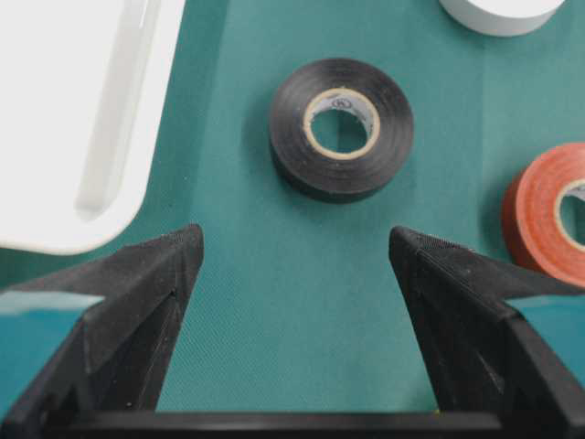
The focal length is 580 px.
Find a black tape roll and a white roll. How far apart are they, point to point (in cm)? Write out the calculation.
Black tape roll: pixel (350, 86), depth ≈ 28.4 cm
White roll: pixel (490, 17), depth ≈ 30.3 cm
Difference in the image plane ≈ 8.5 cm
Depth difference = 30.3 − 28.4 = 1.9 cm
Distance = √(difference in the image plane² + depth difference²) = √(8.5² + 1.9²) = 8.7 cm
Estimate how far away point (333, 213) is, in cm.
28.5
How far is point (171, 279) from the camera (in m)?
0.142
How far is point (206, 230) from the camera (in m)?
0.278
